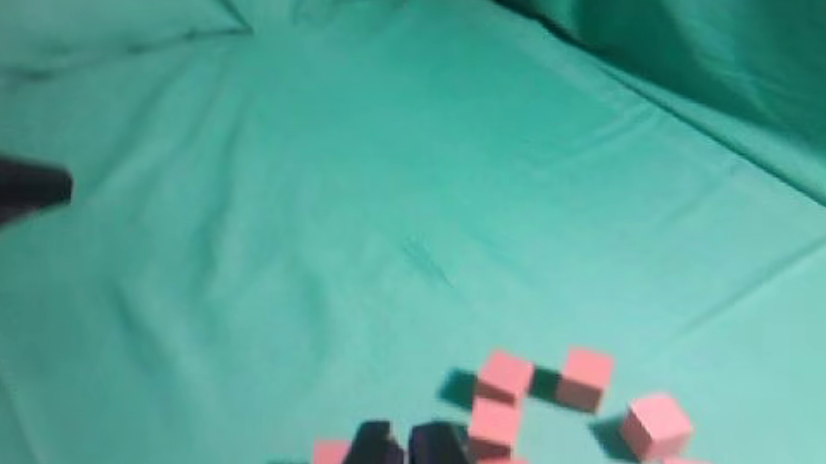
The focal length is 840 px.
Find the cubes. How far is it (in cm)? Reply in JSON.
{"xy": [654, 425], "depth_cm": 53.8}
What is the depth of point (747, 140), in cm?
84.2
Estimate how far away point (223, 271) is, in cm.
66.6
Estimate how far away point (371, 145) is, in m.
0.818
